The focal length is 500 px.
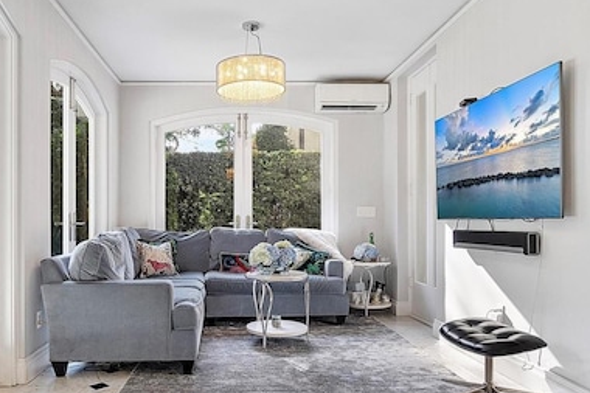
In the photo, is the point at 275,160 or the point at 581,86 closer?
the point at 581,86

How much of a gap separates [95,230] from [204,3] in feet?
8.59

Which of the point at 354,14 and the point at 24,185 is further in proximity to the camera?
the point at 354,14

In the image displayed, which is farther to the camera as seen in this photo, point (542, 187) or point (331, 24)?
point (331, 24)

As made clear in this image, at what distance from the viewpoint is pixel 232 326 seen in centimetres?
468

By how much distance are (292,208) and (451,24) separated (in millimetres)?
2713

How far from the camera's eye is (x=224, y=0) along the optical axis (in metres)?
3.69

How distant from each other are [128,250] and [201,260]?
3.58 ft

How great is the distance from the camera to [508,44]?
11.3ft

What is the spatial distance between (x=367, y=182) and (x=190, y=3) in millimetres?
3203

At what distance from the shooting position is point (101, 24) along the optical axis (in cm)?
400

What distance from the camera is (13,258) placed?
2826 mm

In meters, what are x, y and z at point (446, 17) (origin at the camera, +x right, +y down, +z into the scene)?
(1.17, -1.40, 4.24)

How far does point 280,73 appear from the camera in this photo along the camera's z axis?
155 inches

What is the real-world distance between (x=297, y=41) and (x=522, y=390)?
3.24 metres

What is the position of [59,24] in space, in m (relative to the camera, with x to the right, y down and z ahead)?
(-1.82, -1.33, 3.70)

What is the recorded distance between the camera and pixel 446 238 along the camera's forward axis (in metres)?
4.30

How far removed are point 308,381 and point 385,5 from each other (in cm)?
279

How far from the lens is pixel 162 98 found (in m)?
5.86

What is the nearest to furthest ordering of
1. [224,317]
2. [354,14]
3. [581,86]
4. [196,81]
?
1. [581,86]
2. [354,14]
3. [224,317]
4. [196,81]

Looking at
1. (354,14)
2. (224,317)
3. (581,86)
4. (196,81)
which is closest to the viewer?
(581,86)

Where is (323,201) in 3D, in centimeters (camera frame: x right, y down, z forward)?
(32, 6, 622)

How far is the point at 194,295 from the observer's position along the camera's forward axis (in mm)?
3618
